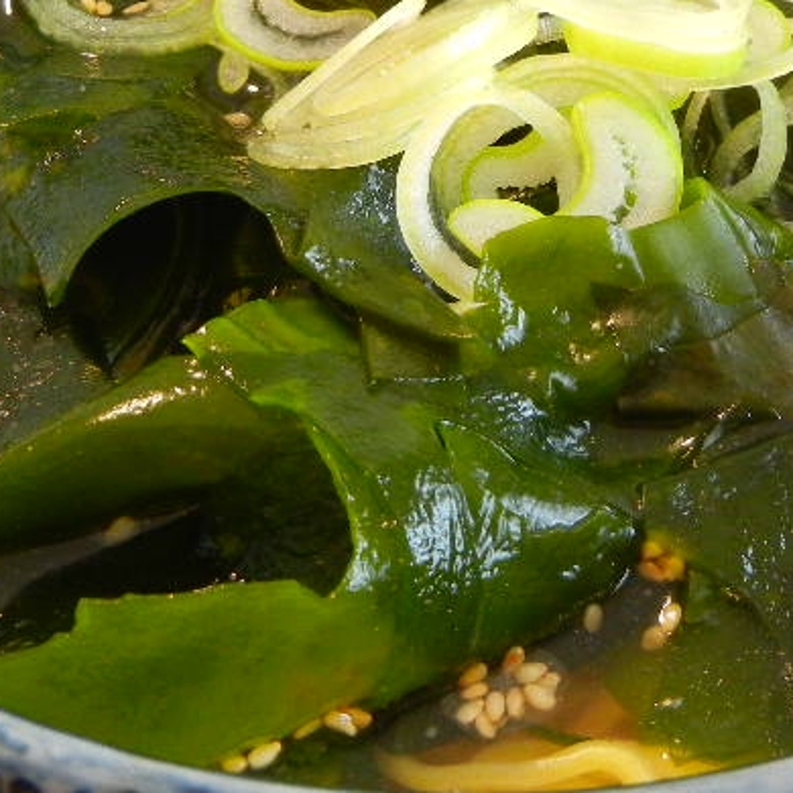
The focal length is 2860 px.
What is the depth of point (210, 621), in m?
0.23
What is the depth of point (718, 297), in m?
0.26
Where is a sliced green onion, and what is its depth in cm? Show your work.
Position in the image: (391, 82)
Opposite edges: (255, 157), (523, 9)
Span in pixels = sqrt((523 - 255)^2 + (157 - 9)^2) = 306 px
Actual span: about 2.9 cm
Distance from the camera = focal length * actual span / span in pixels = 2860 * 2.9 / 306 = 27.1 cm
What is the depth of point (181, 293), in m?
0.27
